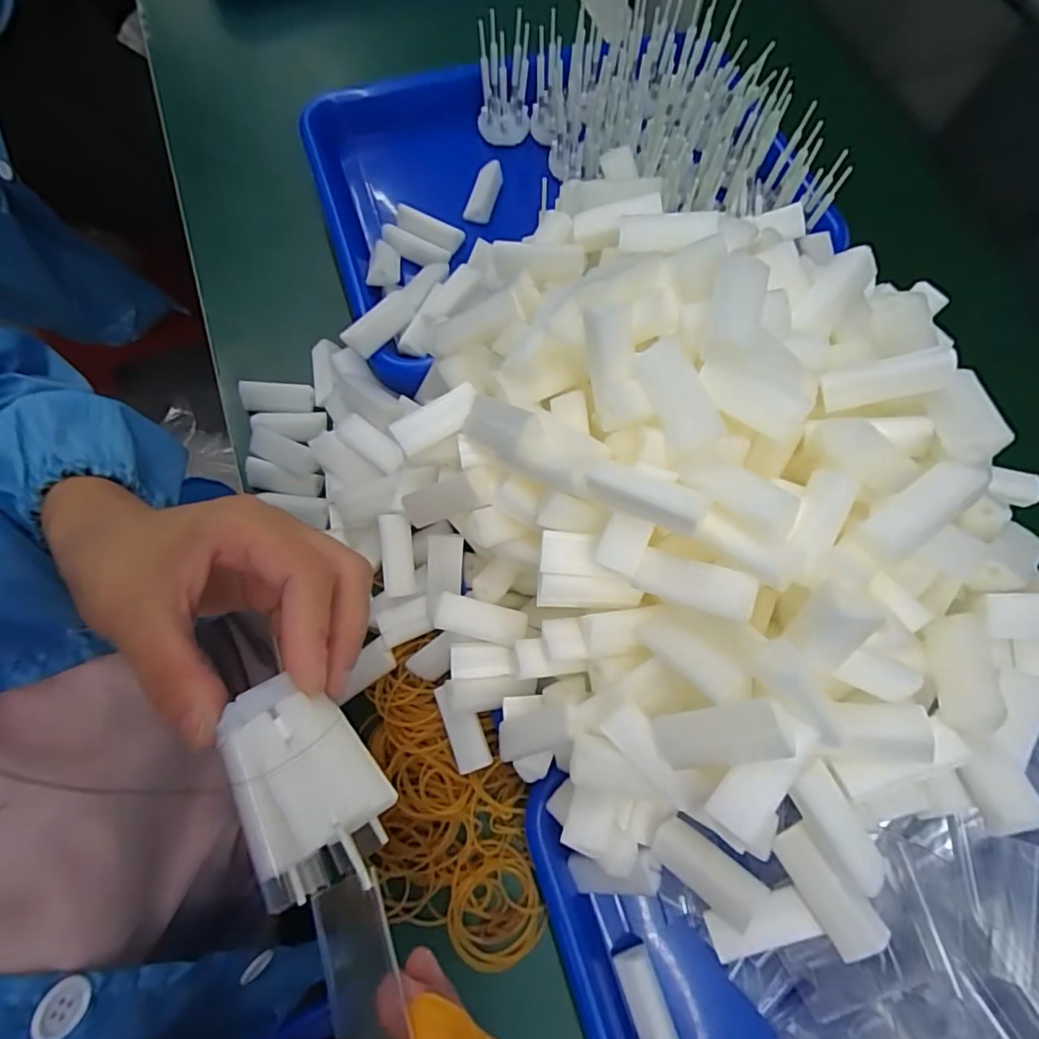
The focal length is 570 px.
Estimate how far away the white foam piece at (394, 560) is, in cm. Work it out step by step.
Opposite edges: (393, 513), (401, 597)
Real size ≈ 4.8 cm
Apparent size = √((401 − 393)² + (597 − 513)²) = 84 px
Depth = focal length × real size ÷ apparent size = 570 × 4.8 ÷ 84 = 32.6 cm
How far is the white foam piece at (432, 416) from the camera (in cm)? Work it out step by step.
Opposite edges: (392, 436), (475, 391)
Real size ≈ 4.5 cm
Apparent size = √((475 − 392)² + (436 − 391)²) = 94 px
Depth = focal length × real size ÷ apparent size = 570 × 4.5 ÷ 94 = 27.3 cm
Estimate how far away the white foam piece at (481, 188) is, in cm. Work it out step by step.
Opposite edges: (497, 160), (473, 224)
Real size ≈ 4.9 cm
Apparent size = √((497 − 473)² + (224 − 160)²) = 68 px
Depth = focal length × real size ÷ apparent size = 570 × 4.9 ÷ 68 = 41.1 cm
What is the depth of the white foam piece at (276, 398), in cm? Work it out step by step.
Opposite edges: (239, 396), (314, 396)
Real size ≈ 5.0 cm
Apparent size = 314 − 239 = 75 px
Depth = focal length × real size ÷ apparent size = 570 × 5.0 ÷ 75 = 38.0 cm
